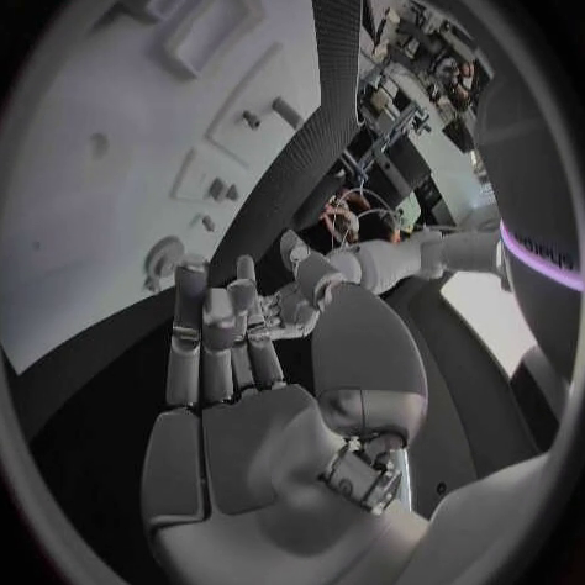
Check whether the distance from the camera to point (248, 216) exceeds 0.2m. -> Yes.
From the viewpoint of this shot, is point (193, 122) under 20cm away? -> Yes.
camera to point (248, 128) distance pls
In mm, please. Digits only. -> 161
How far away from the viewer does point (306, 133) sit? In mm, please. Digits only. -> 281
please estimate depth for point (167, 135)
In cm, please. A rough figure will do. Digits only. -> 9
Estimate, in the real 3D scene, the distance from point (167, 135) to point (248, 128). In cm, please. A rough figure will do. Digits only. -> 10
